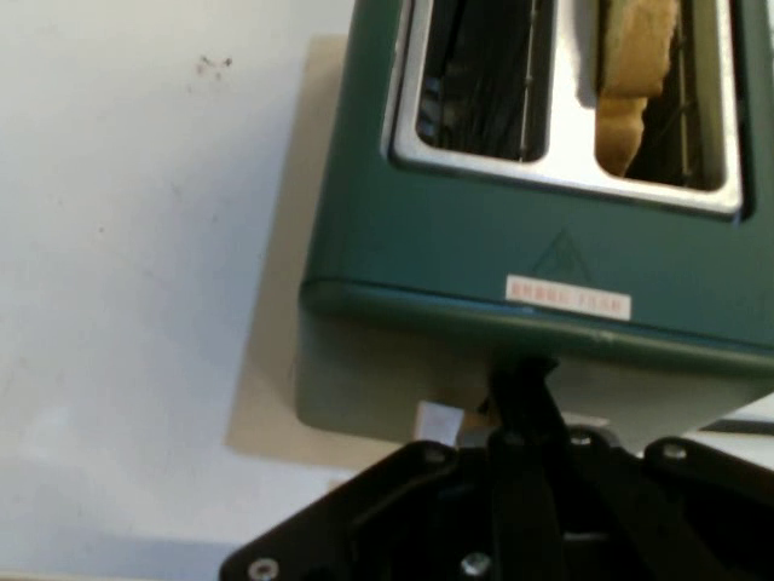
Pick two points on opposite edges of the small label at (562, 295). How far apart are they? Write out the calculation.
True size ≈ 3.0 cm
Edge pixels: (506, 286), (630, 308)
Apparent size = sqrt((630 - 506)^2 + (308 - 286)^2) = 126 px
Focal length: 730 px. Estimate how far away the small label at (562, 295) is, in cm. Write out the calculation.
Depth = focal length * true size / apparent size = 730 * 3.0 / 126 = 17.4 cm
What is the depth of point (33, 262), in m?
0.331
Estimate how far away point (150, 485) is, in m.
0.299
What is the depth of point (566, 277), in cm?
17.4
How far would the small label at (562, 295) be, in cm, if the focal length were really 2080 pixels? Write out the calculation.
Depth = focal length * true size / apparent size = 2080 * 3.0 / 126 = 49.5 cm
